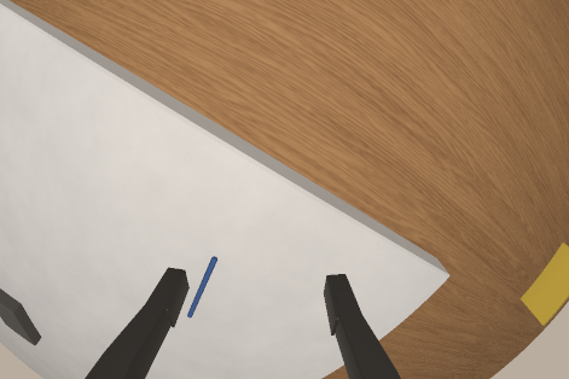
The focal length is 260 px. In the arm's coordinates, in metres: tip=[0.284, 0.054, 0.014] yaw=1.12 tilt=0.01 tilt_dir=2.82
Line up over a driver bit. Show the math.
Driver bit: at (202, 285)
Where the gripper would land: (258, 250)
Error right in the image ≈ -0.041 m
Error up in the image ≈ -0.032 m
Image right, in the arm's axes = (cos(yaw), sin(yaw)) = (cos(1.12), sin(1.12)) = (0.436, 0.900)
Image up, in the arm's axes = (-sin(yaw), cos(yaw)) = (-0.900, 0.436)
Move = error right × image right + error up × image up = -0.041 × (0.436, 0.900) + (-0.032) × (-0.900, 0.436) = (0.011, -0.051) m
New position = tip + move = (0.284, 0.054) + (0.011, -0.051) = (0.295, 0.003) m
Distance to move = √(0.011² + (-0.051)²) = 0.052 m
Lined up before moving (within 0.02 m)? 0.052 ≥ 0.02, so no
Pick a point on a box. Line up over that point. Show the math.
Box: at (17, 309)
Where the gripper would land: (258, 250)
Error right in the image ≈ -0.361 m
Error up in the image ≈ -0.168 m
Image right, in the arm's axes = (cos(yaw), sin(yaw)) = (cos(1.12), sin(1.12)) = (0.436, 0.900)
Image up, in the arm's axes = (-sin(yaw), cos(yaw)) = (-0.900, 0.436)
Move = error right × image right + error up × image up = -0.361 × (0.436, 0.900) + (-0.168) × (-0.900, 0.436) = (-0.006, -0.398) m
New position = tip + move = (0.284, 0.054) + (-0.006, -0.398) = (0.278, -0.344) m
Distance to move = √((-0.006)² + (-0.398)²) = 0.398 m
Lined up before moving (within 0.02 m)? 0.398 ≥ 0.02, so no
